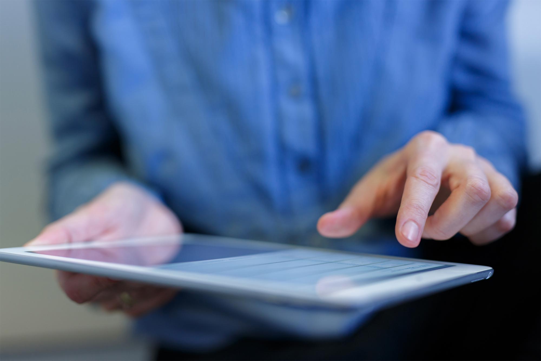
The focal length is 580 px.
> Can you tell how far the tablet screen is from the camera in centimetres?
30.1 centimetres.
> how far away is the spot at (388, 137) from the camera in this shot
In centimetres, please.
About 41.7 centimetres from the camera.
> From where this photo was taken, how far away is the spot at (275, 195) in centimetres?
Its depth is about 44.3 centimetres.
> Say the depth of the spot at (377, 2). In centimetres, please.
About 39.1 centimetres.
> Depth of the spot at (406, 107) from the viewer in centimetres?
Around 41.3 centimetres.
